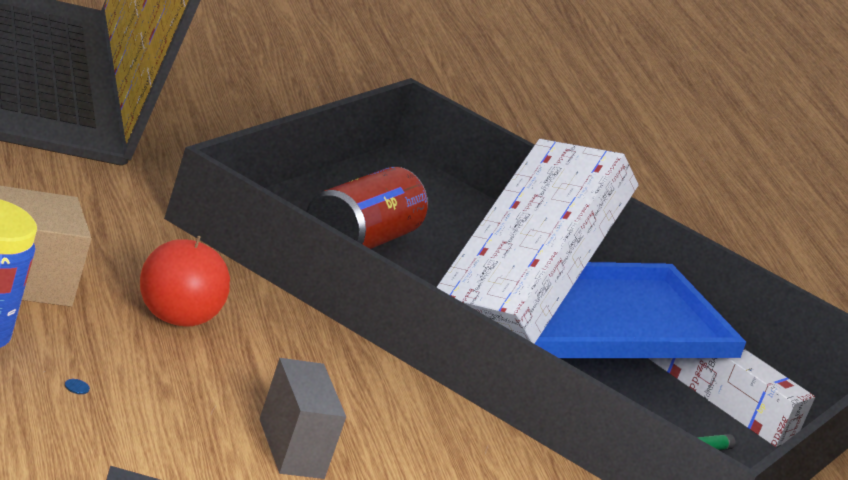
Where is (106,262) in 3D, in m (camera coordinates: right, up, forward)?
(-0.276, -0.020, 2.015)

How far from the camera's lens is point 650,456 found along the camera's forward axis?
191.9 centimetres

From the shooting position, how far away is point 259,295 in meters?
2.050

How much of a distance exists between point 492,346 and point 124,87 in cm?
52.3

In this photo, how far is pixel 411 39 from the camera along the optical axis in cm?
275.9

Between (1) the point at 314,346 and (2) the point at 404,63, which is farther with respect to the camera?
(2) the point at 404,63

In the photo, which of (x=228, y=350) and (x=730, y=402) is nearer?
(x=228, y=350)

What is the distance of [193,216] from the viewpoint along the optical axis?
2.108 metres

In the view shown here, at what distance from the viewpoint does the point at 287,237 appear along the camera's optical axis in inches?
81.08

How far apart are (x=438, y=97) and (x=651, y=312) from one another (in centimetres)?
39.2

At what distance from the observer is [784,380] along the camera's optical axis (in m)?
2.112

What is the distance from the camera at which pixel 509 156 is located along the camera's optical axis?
93.69 inches

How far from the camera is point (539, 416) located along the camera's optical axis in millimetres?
1966

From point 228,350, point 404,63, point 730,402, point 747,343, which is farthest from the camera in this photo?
point 404,63

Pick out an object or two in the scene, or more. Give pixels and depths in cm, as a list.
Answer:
- box (540, 234): 203.2 cm
- coin (77, 386): 181.2 cm

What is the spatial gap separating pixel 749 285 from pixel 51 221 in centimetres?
73.0

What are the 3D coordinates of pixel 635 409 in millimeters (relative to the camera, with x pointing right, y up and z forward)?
(175, -140, 1916)

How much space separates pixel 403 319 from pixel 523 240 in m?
0.127
